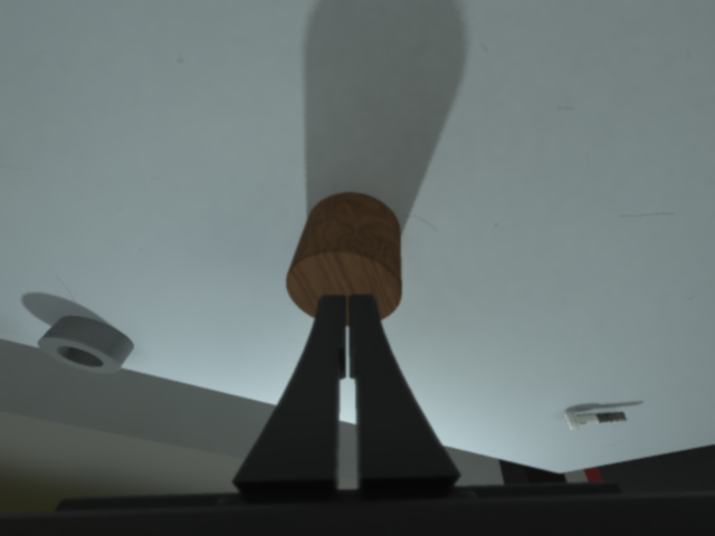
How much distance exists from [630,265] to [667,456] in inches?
17.24

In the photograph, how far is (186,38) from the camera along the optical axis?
0.09 m

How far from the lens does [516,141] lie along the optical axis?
10.5 centimetres

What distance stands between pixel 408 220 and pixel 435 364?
0.14 metres

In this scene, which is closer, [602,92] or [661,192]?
[602,92]

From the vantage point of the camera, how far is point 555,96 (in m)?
0.10

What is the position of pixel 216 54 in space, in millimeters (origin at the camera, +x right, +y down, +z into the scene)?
(-46, -70, 95)

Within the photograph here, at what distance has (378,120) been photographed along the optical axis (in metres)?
0.10

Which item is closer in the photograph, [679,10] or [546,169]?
[679,10]

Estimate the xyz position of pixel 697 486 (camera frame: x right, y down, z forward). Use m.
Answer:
(0.405, 0.260, 0.347)

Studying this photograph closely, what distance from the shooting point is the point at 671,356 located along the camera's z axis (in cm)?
18.8

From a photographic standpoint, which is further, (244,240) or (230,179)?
(244,240)

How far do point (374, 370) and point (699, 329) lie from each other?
8.51 inches

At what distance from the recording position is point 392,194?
12.5 centimetres

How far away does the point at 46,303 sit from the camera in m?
0.21

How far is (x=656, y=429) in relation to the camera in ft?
0.88

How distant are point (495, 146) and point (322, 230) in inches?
2.79

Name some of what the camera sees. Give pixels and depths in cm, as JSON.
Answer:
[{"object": "cylinder", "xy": [348, 254], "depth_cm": 9.9}, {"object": "bolt", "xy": [592, 418], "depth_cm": 24.4}]
